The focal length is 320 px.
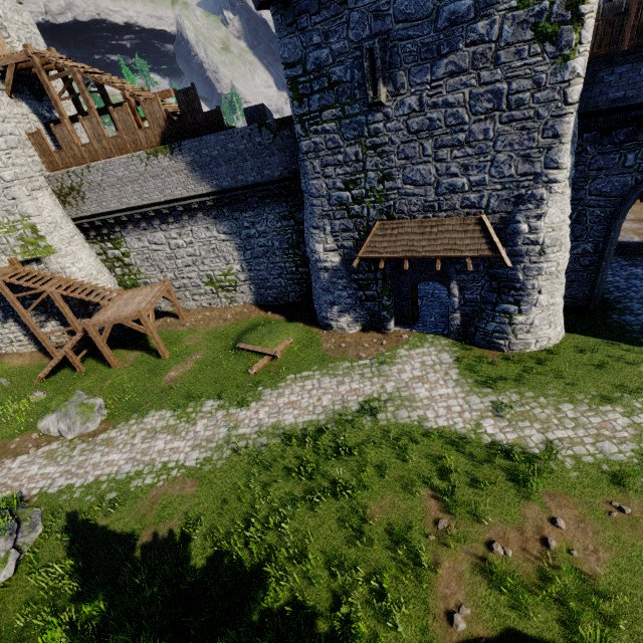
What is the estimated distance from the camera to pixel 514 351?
13891mm

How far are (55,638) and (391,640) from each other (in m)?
8.02

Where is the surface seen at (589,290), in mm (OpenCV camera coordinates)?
(12642, -1447, 15180)

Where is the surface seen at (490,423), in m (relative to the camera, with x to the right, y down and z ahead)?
(5.94, 3.58, 11.29)

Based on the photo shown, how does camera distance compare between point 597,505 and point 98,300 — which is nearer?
point 597,505

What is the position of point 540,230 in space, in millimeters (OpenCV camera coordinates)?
(7880, -3279, 11594)

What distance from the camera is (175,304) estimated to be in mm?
21047

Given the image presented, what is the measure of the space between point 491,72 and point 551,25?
1.61 m

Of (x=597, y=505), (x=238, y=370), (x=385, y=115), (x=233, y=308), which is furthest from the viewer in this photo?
(x=233, y=308)

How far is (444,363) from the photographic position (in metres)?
14.3

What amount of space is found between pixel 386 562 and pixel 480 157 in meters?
13.1

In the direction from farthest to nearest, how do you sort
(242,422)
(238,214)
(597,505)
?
(238,214)
(242,422)
(597,505)

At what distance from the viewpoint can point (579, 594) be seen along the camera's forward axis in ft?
23.7

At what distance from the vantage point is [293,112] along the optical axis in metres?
13.3

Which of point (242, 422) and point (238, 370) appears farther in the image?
point (238, 370)

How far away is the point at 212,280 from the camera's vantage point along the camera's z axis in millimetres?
21406

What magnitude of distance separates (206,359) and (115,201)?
1083 cm

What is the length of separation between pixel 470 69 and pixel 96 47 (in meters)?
109

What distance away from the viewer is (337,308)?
17.4 m

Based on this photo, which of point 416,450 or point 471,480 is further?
point 416,450

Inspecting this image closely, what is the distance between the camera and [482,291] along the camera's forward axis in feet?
46.0

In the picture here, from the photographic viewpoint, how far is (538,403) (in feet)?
38.1

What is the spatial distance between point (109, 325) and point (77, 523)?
9.57 m
